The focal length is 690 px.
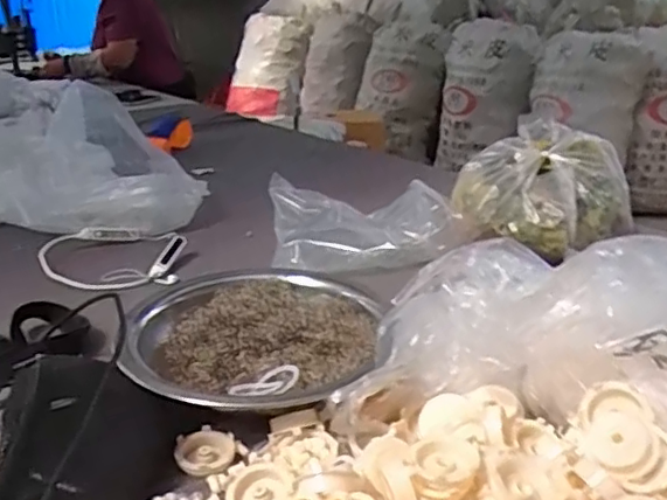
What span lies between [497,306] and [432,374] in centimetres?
8.9

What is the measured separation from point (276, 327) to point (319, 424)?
15.3cm

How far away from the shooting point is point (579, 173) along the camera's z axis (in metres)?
1.07

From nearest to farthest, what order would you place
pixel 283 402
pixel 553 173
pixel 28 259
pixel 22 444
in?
pixel 22 444 → pixel 283 402 → pixel 553 173 → pixel 28 259

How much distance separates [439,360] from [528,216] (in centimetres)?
44.2

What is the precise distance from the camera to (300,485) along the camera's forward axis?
20.97 inches

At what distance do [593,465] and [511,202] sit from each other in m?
0.59

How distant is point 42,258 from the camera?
40.03 inches

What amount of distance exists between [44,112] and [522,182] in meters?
1.09

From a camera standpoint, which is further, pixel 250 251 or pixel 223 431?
pixel 250 251

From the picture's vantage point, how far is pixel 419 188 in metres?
1.19

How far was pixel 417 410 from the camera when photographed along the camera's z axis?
2.154ft

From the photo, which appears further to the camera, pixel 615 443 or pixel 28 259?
pixel 28 259

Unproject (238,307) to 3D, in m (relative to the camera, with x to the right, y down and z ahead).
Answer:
(-0.112, 0.068, 0.812)

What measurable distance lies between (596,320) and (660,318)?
0.05 meters

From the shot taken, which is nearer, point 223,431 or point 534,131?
point 223,431

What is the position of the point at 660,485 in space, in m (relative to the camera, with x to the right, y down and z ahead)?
(0.242, 0.175, 0.522)

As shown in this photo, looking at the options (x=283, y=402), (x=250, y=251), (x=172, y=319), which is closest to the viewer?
(x=283, y=402)

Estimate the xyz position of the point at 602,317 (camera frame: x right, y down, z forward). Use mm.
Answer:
(219, 55, 573)

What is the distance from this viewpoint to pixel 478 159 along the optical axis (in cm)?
116.4

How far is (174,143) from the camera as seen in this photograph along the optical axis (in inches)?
71.92

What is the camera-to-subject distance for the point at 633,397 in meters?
0.58

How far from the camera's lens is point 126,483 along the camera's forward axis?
57.6 centimetres
